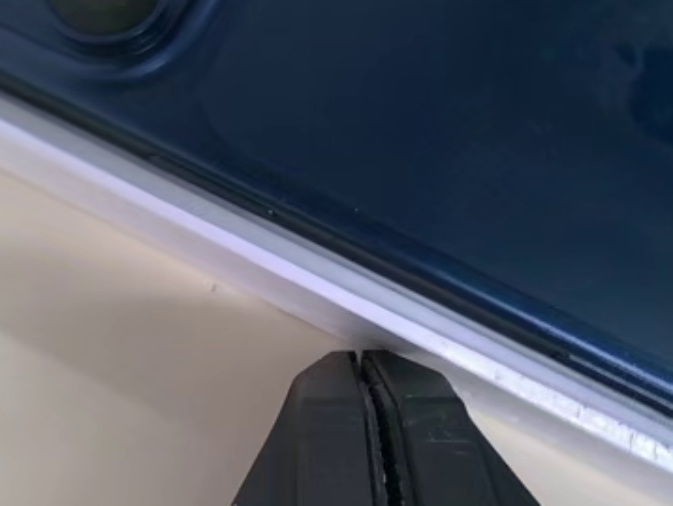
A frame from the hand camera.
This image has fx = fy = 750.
Operator: Range to the spot at pixel (566, 149)? Write numbers in words.
Robot: ten centimetres
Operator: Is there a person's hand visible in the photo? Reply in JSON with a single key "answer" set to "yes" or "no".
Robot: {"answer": "no"}
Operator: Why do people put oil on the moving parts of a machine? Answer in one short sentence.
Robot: Oil reduces friction and wear between the parts.
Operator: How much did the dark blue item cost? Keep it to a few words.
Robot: Can't tell from the photo.
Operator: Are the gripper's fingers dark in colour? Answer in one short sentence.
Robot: Yes, the gripper's fingers are black or dark grey.
